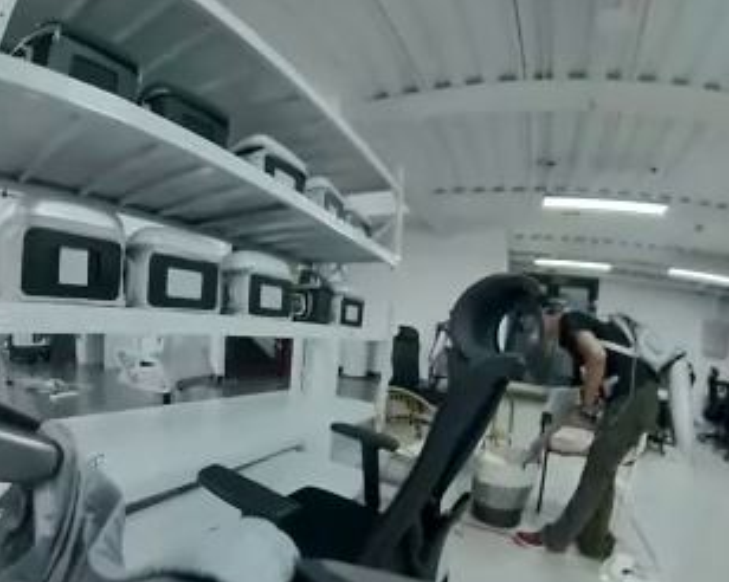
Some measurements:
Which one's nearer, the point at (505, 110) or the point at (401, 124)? point at (505, 110)
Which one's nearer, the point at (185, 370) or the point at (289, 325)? point at (289, 325)
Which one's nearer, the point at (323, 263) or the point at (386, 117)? point at (323, 263)
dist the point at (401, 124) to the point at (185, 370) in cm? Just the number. 278
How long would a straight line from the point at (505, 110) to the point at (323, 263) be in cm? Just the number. 176
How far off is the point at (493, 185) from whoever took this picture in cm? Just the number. 439
